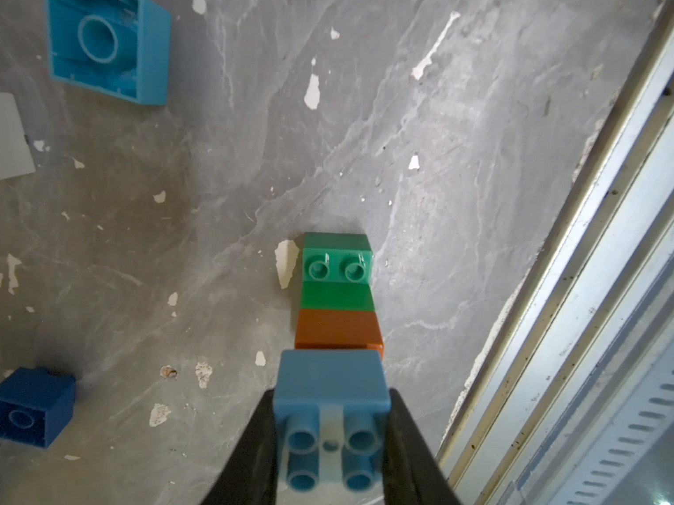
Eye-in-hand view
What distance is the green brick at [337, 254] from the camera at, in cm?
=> 13.1
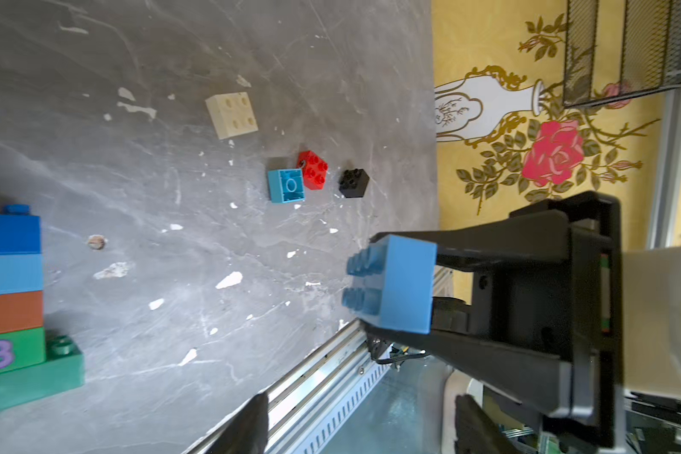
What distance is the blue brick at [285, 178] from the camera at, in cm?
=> 30.6
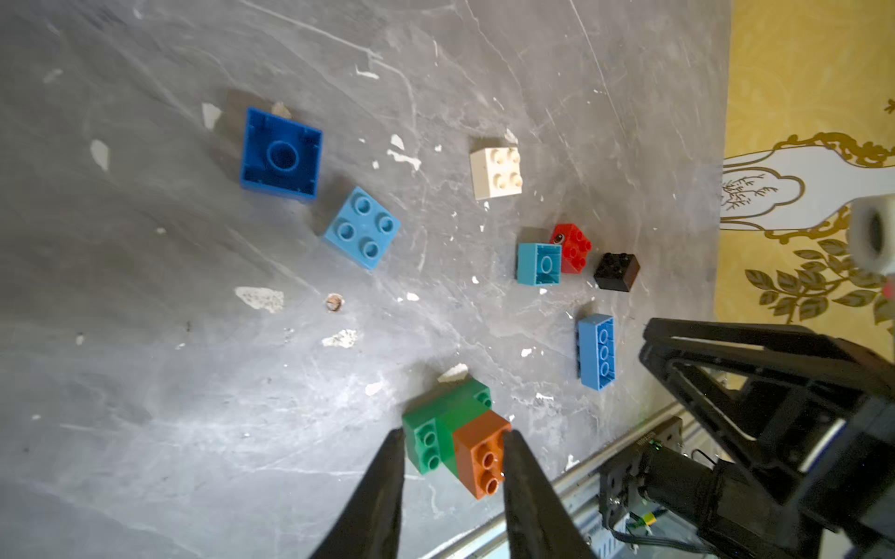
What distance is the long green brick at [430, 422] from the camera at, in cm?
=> 20.2
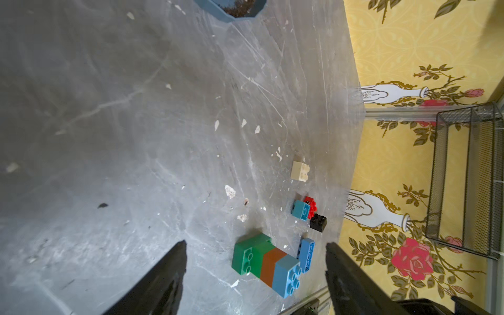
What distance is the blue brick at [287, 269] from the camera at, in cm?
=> 21.1
